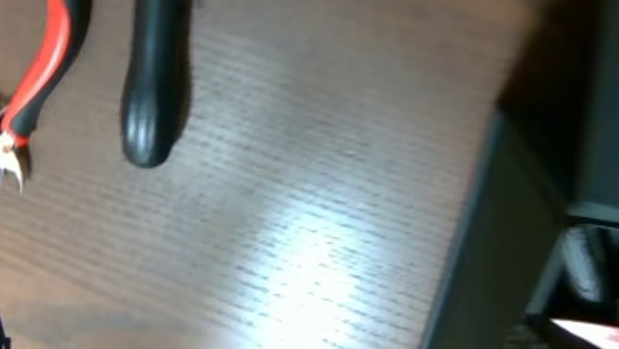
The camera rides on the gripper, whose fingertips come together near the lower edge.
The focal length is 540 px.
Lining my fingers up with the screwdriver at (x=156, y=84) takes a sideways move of 38 mm left.
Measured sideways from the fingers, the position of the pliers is 108 mm left.
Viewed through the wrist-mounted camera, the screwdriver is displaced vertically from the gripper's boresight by 5 mm up.
